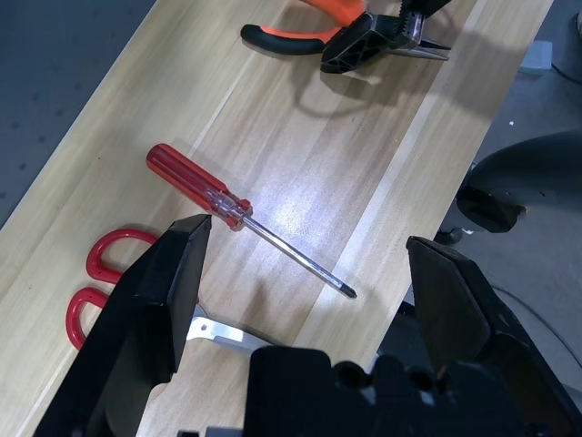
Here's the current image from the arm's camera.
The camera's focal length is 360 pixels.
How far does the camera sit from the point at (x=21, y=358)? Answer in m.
The distance between the lens and the point at (x=21, y=358) is 0.275 m.

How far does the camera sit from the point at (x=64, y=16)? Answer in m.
The distance between the lens and the point at (x=64, y=16) is 0.244 m.

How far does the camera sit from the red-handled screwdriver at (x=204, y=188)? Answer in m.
The distance between the lens and the red-handled screwdriver at (x=204, y=188) is 0.263 m.

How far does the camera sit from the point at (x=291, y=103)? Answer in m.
The distance between the lens and the point at (x=291, y=103) is 0.284 m.

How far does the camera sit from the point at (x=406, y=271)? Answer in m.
The distance between the lens and the point at (x=406, y=271) is 0.247 m.

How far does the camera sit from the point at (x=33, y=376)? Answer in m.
The distance between the lens and the point at (x=33, y=376) is 0.270 m.

